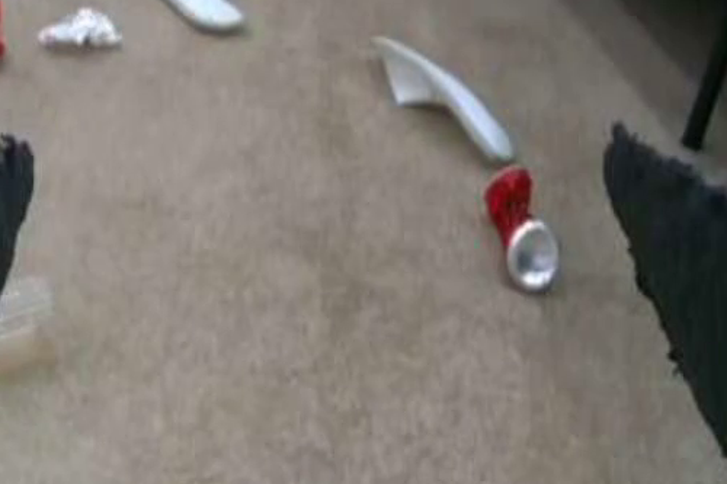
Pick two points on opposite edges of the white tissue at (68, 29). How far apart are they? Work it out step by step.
True size ≈ 10.2 cm
Edge pixels: (42, 29), (117, 29)
Size in pixels = 117 − 42 = 75 px
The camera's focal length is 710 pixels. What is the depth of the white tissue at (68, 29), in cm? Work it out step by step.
Depth = focal length × true size ÷ size in pixels = 710 × 10.2 ÷ 75 = 96.6 cm
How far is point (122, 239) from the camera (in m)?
0.70
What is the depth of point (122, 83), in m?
0.93
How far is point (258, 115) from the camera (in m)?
0.92
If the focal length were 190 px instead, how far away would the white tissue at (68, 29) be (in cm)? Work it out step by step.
Depth = focal length × true size ÷ size in pixels = 190 × 10.2 ÷ 75 = 25.8 cm
